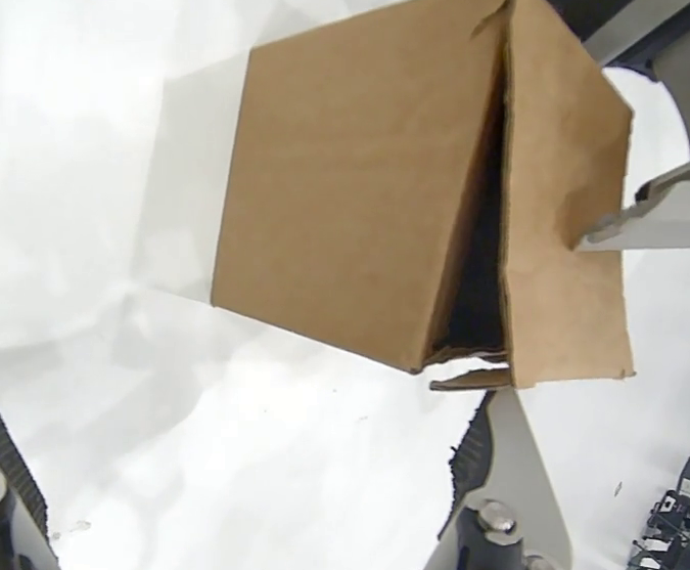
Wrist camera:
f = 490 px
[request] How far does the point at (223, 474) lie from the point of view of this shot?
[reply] Around 17.9 cm.
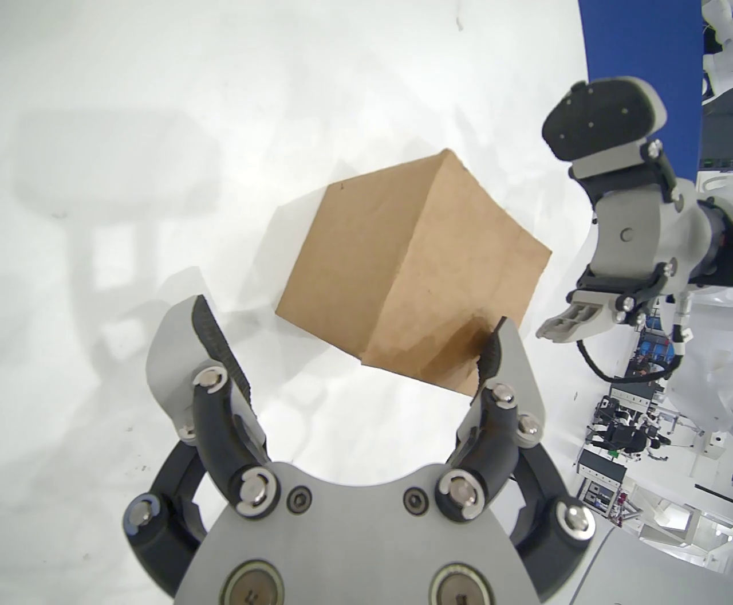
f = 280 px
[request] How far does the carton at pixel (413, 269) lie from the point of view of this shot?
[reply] Around 9.4 cm.
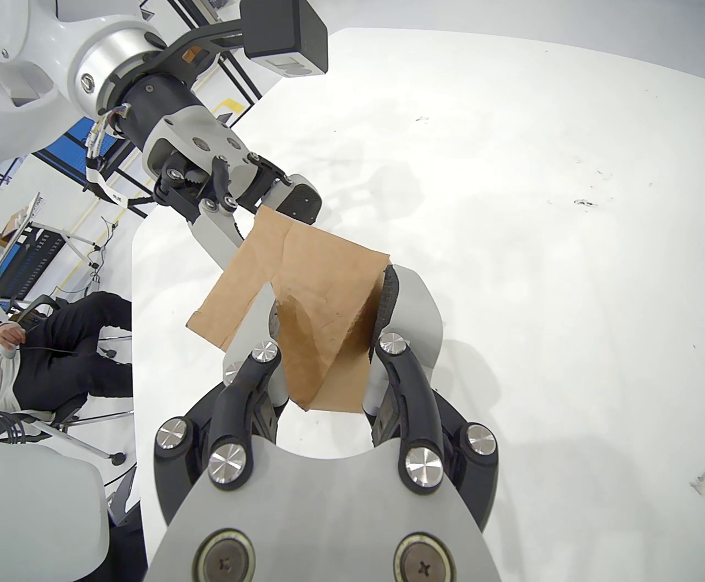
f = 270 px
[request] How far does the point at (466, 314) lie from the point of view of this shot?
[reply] Around 17.2 cm.
